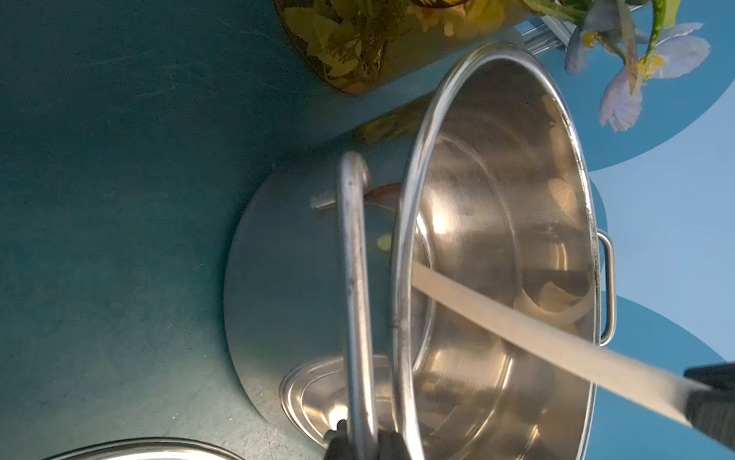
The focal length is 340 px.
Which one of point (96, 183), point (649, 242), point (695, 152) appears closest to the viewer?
point (96, 183)

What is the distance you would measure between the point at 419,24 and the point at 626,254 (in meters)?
0.622

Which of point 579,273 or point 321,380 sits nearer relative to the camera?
point 321,380

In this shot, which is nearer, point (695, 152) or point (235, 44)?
point (235, 44)

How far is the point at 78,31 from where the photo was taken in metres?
0.188

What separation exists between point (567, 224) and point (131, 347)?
1.033 feet

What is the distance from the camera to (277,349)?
19.0cm

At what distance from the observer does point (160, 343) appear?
0.208 m

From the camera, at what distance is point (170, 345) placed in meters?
0.212

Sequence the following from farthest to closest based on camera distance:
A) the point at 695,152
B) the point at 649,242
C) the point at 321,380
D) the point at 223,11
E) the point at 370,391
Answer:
the point at 649,242 → the point at 695,152 → the point at 223,11 → the point at 321,380 → the point at 370,391

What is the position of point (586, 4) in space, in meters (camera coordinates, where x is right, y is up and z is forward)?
(0.144, 0.139, 0.221)

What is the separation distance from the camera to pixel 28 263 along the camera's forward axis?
0.170 meters

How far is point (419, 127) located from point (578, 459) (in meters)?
0.251

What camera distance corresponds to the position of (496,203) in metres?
0.298

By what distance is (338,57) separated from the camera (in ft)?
0.933

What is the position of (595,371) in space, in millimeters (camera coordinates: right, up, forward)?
(94, -54, 136)

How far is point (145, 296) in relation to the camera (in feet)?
0.670

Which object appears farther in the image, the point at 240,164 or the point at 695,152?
the point at 695,152

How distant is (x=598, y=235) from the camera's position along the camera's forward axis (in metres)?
0.272

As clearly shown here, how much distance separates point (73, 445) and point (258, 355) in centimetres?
10.0

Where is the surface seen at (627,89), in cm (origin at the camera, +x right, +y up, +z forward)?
(15.9, 8.0, 20.4)

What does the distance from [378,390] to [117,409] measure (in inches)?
7.04
